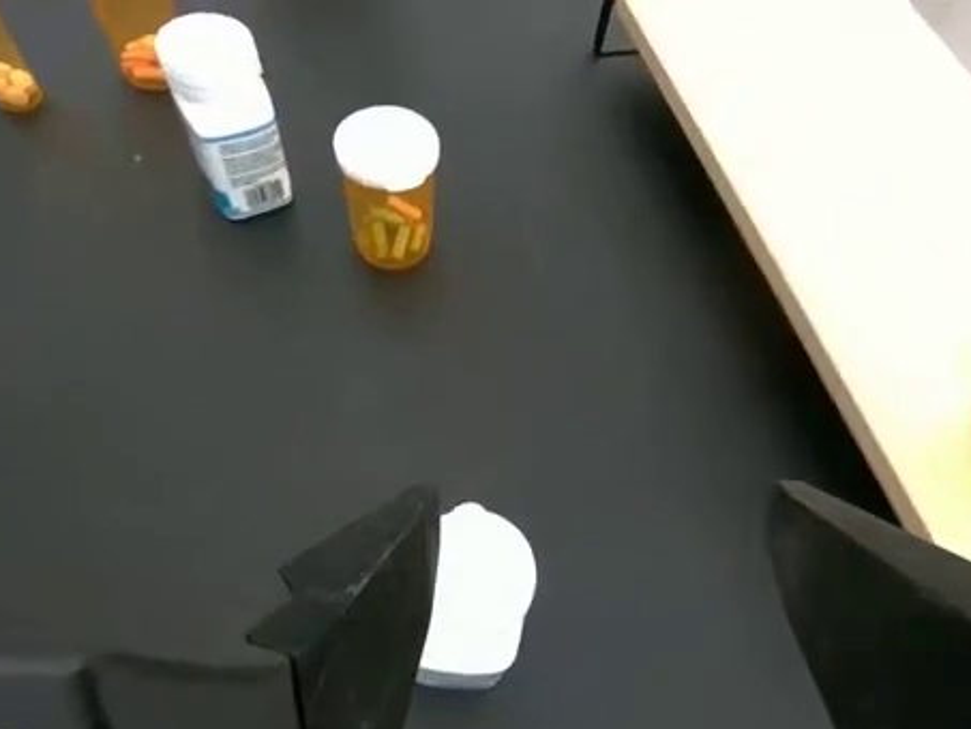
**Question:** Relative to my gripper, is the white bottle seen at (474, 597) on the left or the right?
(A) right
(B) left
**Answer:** B

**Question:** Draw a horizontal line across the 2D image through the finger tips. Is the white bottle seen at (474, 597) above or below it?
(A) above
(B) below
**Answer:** B

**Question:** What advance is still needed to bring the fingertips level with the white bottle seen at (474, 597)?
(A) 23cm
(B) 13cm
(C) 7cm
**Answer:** C

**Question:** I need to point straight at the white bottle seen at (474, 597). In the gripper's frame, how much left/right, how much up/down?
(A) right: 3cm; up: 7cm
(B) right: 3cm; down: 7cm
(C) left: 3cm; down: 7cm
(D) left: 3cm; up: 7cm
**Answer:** C

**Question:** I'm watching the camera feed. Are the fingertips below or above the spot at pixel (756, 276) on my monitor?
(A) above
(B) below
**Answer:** B

